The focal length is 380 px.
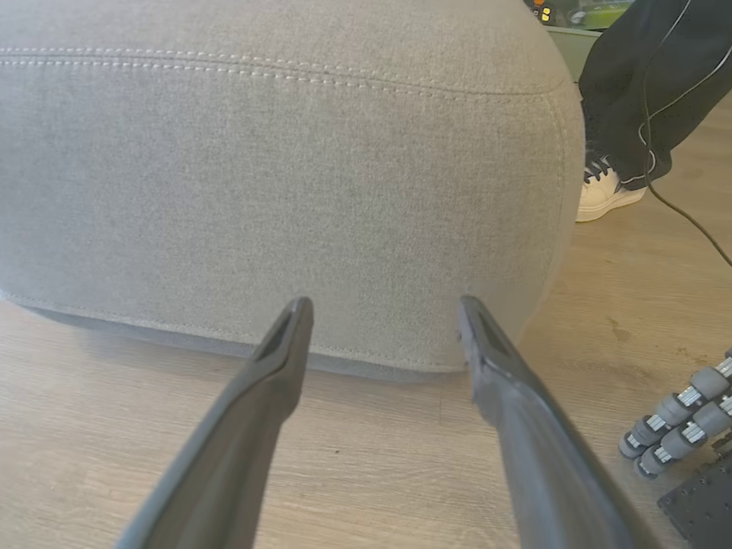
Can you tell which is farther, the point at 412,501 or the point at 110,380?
the point at 110,380

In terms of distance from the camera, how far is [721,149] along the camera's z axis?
3.114 feet

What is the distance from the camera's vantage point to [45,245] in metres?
0.310

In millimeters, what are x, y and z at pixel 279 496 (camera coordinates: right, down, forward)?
(-80, 207, 358)

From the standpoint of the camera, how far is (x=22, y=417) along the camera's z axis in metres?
0.420

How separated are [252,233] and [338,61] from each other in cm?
12.0

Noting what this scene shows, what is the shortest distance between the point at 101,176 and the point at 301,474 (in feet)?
1.004

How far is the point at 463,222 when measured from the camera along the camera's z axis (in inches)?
8.78

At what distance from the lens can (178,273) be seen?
0.981ft

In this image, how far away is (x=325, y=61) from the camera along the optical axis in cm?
20.5

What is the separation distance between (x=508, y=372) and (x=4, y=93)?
339mm

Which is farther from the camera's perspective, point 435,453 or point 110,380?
point 110,380

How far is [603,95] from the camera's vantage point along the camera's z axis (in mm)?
657

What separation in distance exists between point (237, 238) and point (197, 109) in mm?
83

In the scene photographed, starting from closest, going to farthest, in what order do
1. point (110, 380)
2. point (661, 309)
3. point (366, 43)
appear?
point (366, 43) < point (110, 380) < point (661, 309)

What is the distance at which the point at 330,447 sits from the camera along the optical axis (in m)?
0.391

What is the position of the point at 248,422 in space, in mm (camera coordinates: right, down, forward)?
(-21, 27, 70)

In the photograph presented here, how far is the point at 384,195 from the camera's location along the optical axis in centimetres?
22.0

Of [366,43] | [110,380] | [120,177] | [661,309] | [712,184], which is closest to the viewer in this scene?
[366,43]

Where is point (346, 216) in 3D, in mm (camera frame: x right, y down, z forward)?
(-12, -36, 232)

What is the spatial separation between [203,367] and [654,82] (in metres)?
0.785

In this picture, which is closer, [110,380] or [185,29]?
[185,29]

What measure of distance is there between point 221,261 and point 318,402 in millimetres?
218
